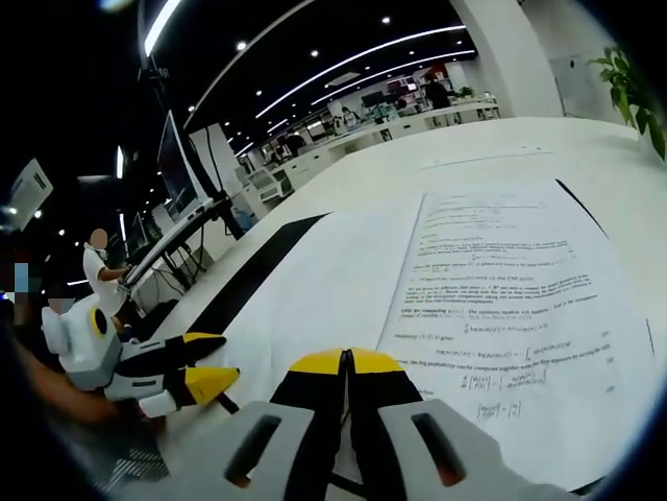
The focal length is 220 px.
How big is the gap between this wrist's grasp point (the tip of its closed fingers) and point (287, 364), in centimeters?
4.7

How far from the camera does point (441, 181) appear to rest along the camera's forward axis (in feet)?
0.99

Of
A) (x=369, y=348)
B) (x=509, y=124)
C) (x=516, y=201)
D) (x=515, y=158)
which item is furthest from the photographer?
(x=509, y=124)

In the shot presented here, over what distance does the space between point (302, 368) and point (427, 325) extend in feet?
0.25

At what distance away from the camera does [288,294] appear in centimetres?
21.9

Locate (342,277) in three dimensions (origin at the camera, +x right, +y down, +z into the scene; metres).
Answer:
(0.000, 0.020, 0.201)

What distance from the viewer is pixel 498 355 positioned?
0.263ft

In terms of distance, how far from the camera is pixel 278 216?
1.776 feet

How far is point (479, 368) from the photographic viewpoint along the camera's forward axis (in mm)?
81

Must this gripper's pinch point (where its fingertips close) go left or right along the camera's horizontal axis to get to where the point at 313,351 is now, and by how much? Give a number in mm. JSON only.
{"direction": "left", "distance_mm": 24}

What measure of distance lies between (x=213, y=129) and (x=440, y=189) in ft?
17.25

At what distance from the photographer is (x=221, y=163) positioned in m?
3.87

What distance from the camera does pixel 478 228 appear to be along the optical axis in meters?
0.17

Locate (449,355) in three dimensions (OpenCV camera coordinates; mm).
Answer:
(55, 51, 96)

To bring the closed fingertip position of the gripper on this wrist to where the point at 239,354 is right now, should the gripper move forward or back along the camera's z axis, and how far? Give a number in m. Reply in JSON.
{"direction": "forward", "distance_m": 0.046}

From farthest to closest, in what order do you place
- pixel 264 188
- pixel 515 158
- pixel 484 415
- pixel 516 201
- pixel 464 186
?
pixel 264 188, pixel 515 158, pixel 464 186, pixel 516 201, pixel 484 415

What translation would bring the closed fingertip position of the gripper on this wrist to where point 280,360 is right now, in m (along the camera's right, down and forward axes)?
(-0.049, 0.015, 0.019)

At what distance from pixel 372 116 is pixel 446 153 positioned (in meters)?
5.29

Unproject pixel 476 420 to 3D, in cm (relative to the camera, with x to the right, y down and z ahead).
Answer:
(5.8, 7.1, 6.1)

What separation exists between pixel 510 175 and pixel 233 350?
0.40 metres

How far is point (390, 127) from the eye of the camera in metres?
1.98

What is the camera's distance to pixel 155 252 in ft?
1.07

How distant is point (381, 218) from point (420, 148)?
41.9cm

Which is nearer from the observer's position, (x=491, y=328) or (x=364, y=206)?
(x=491, y=328)

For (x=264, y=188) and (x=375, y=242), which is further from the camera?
(x=264, y=188)

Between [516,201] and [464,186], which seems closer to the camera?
[516,201]

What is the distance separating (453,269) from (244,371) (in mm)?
181
